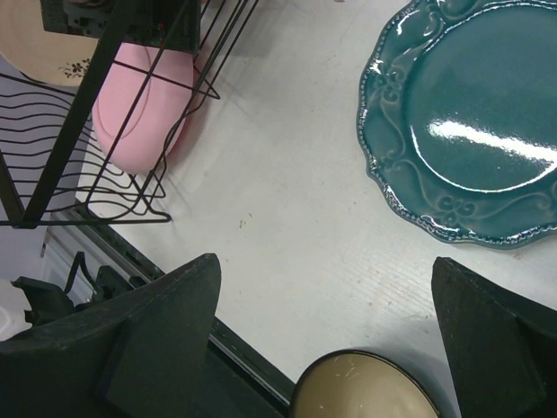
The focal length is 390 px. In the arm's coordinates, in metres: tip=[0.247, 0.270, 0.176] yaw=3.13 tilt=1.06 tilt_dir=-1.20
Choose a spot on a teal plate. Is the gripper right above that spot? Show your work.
Teal plate: pixel (519, 116)
Spot straight below the gripper: (454, 253)
Gap right in the picture ≈ 0.048 m
Gap up in the picture ≈ 0.094 m
Picture right, in the arm's axes = (cos(yaw), sin(yaw)) = (cos(3.13), sin(3.13)) = (-1.000, 0.012)
Picture up, in the arm's axes = (-sin(yaw), cos(yaw)) = (-0.012, -1.000)
Move = gap right × picture right + gap up × picture up = 0.048 × (-1.000, 0.012) + 0.094 × (-0.012, -1.000) = (-0.049, -0.093) m
Target = tip + move = (0.247, 0.270) + (-0.049, -0.093) = (0.198, 0.177) m
Length of the move = √((-0.049)² + (-0.093)²) = 0.105 m
Lined up (within 0.02 m)? 0.105 ≥ 0.02, so no
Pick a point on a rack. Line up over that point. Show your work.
Rack: pixel (62, 148)
Spot straight below the gripper: (454, 253)
Gap right in the picture ≈ -0.277 m
Gap up in the picture ≈ 0.085 m
Picture right, in the arm's axes = (cos(yaw), sin(yaw)) = (cos(3.13), sin(3.13)) = (-1.000, 0.012)
Picture up, in the arm's axes = (-sin(yaw), cos(yaw)) = (-0.012, -1.000)
Move = gap right × picture right + gap up × picture up = -0.277 × (-1.000, 0.012) + 0.085 × (-0.012, -1.000) = (0.276, -0.088) m
Target = tip + move = (0.247, 0.270) + (0.276, -0.088) = (0.523, 0.182) m
Length of the move = √(0.276² + (-0.088)²) = 0.290 m
Already lined up (within 0.02 m)? 0.290 ≥ 0.02, so no
